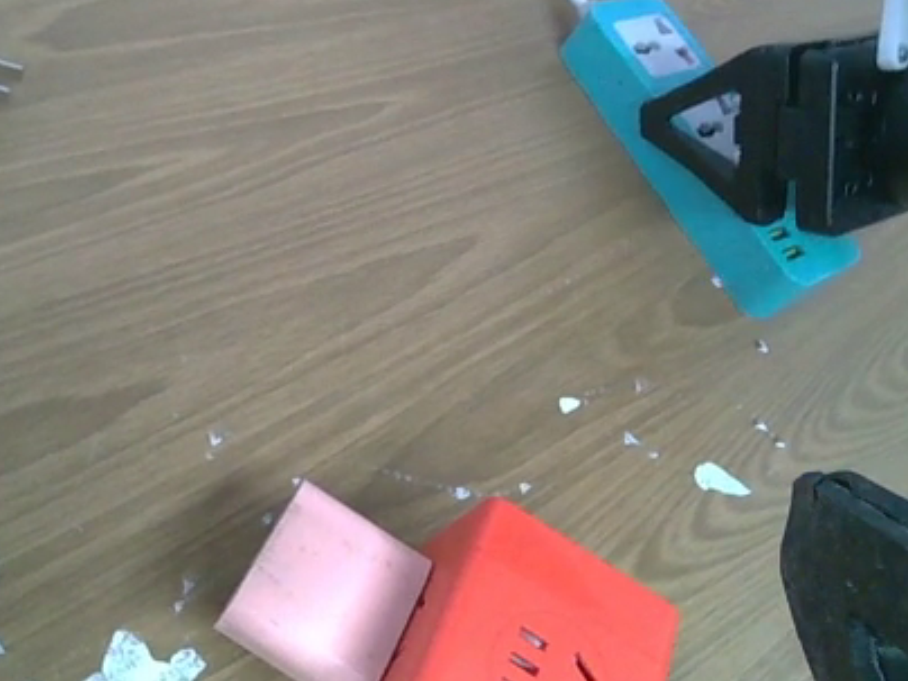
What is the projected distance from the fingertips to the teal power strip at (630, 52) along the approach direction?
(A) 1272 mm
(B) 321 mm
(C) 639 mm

(B)

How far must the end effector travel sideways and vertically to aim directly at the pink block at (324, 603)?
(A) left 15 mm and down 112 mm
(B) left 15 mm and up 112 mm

(A)

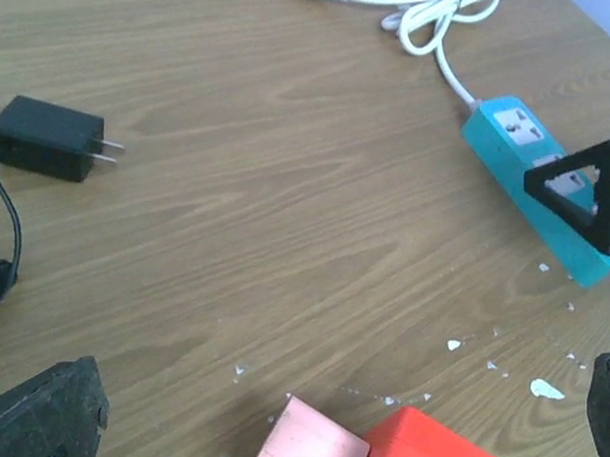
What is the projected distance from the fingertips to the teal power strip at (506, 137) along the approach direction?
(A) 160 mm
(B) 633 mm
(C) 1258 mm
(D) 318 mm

(D)

